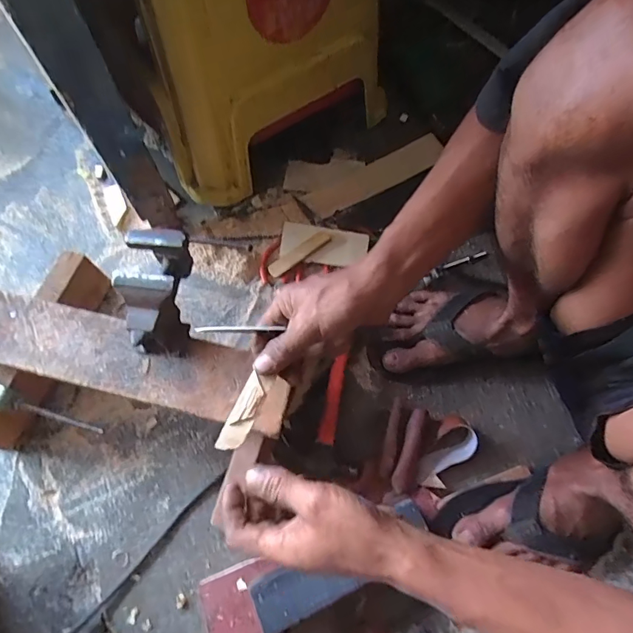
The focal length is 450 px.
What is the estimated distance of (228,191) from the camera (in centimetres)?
67.3

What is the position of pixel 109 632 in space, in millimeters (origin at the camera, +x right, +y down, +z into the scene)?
(-225, 343, 484)

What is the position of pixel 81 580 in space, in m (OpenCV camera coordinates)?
(-0.265, 0.298, 0.503)

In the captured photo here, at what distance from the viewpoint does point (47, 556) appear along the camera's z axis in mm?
507

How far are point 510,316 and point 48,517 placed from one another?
59.1 centimetres

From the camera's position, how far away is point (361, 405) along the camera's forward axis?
1.933 feet

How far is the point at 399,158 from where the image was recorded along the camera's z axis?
708 millimetres

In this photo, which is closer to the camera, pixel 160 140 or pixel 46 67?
pixel 46 67

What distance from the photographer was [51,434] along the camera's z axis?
55.2 centimetres

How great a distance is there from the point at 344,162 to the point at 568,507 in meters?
0.555

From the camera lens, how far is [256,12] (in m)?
0.489

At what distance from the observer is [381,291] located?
1.248 feet

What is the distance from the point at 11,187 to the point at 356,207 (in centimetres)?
53.9

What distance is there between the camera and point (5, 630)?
1.575 ft

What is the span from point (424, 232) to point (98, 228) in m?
0.516

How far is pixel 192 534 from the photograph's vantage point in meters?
0.521

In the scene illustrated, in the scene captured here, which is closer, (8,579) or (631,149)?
(631,149)

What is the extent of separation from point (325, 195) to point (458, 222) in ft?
1.116

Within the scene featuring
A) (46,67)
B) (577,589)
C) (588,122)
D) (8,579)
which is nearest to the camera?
(588,122)

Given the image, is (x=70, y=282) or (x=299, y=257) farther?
(x=299, y=257)

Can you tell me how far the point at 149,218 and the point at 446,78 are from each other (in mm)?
647

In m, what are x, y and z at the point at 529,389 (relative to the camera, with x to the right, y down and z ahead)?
(0.282, 0.097, 0.591)

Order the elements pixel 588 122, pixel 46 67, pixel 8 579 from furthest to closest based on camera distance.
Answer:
1. pixel 8 579
2. pixel 46 67
3. pixel 588 122
